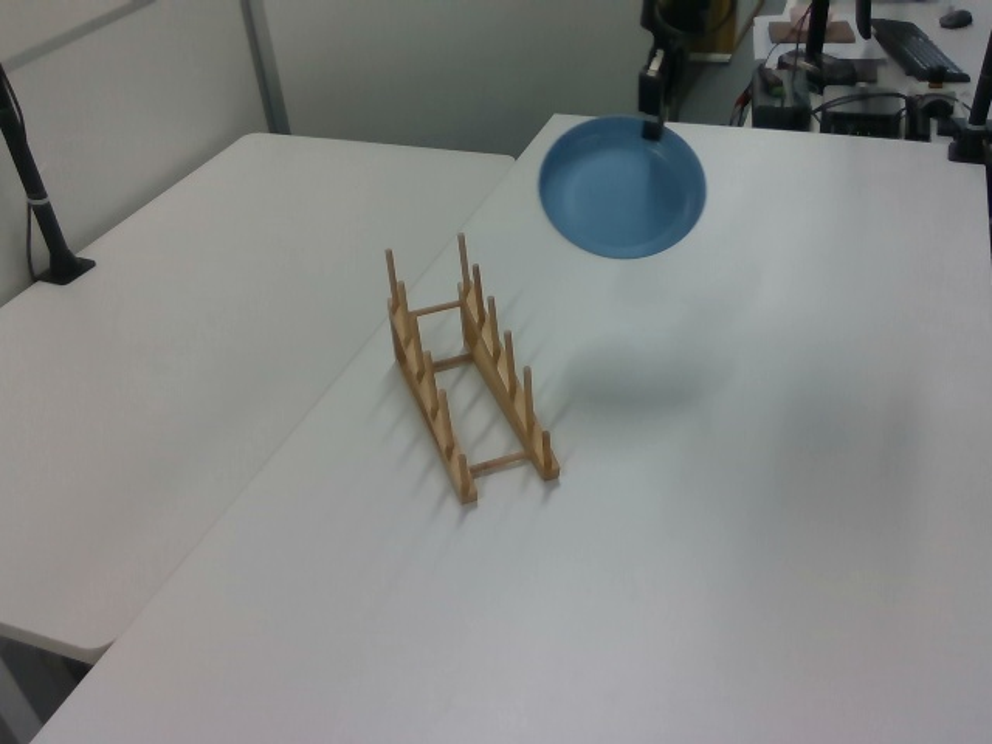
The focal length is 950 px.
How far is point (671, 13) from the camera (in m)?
1.039
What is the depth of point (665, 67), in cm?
107.3
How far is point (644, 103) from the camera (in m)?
1.102
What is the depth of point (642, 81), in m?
1.066
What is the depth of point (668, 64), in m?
1.075
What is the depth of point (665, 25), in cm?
104.7
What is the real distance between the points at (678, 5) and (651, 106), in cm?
11.5
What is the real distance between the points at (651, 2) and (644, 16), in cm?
2.0
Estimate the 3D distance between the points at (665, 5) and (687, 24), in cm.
3.2
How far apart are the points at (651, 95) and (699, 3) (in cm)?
10.8
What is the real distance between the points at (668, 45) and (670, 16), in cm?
3.2
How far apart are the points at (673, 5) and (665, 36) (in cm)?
3.3
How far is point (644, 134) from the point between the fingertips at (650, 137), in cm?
1.8
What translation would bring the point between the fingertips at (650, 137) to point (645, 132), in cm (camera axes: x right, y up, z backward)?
-0.9, 0.1, 1.8
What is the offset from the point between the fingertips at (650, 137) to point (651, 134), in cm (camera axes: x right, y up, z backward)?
-0.1, -0.1, 2.0
